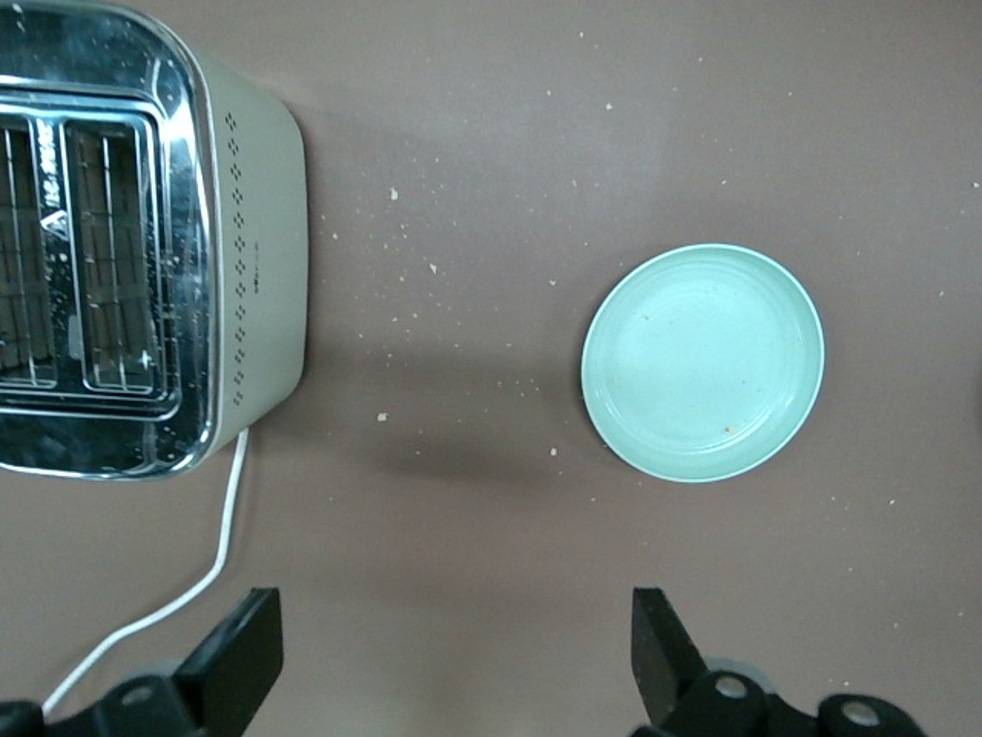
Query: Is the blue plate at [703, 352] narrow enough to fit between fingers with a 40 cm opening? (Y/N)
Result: Y
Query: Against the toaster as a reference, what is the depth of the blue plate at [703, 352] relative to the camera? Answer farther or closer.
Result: farther
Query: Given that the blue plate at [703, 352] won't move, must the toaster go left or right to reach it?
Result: right
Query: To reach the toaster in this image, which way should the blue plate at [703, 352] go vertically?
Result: up
